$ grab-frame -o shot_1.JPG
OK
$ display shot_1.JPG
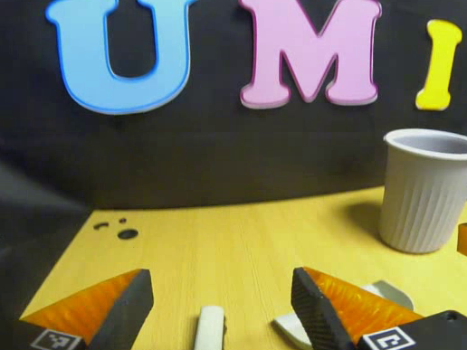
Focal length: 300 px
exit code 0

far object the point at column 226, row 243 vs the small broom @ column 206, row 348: the point at column 226, row 243
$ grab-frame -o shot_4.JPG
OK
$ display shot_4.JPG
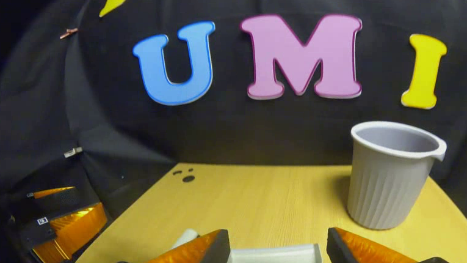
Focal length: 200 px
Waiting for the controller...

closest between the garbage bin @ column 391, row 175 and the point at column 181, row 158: the garbage bin @ column 391, row 175
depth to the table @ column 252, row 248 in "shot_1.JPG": 63.4 cm
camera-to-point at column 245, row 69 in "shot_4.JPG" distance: 55.8 cm
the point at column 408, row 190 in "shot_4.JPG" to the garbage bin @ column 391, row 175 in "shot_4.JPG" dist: 6.7 cm
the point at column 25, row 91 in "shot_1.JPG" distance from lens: 53.1 cm
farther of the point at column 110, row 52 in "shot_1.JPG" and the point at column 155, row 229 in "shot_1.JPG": the point at column 155, row 229 in "shot_1.JPG"
